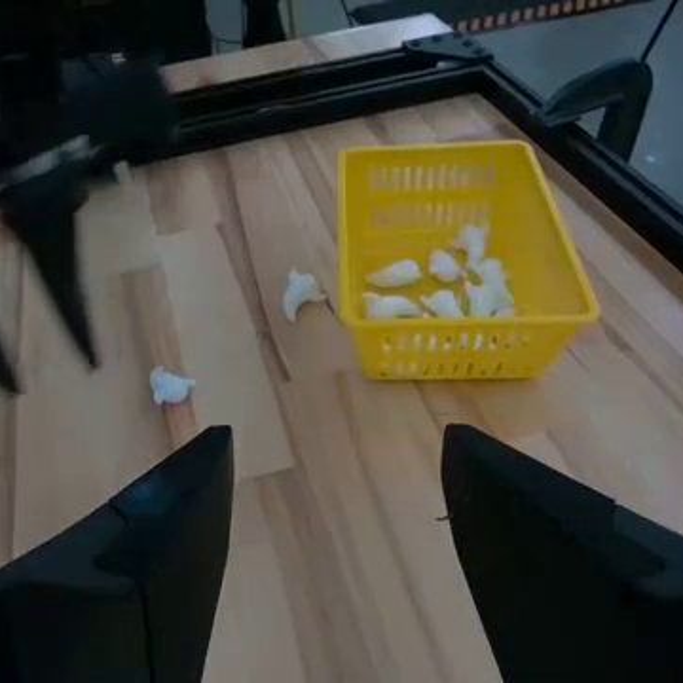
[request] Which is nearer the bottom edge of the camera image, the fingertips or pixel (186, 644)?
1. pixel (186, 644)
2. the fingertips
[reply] 1
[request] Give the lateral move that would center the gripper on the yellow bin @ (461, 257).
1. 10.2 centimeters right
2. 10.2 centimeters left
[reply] 1
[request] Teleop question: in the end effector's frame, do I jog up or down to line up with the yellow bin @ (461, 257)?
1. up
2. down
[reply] 2
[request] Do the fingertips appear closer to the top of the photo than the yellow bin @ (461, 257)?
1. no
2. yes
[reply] 1
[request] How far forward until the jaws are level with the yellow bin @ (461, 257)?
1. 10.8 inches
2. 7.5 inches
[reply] 1
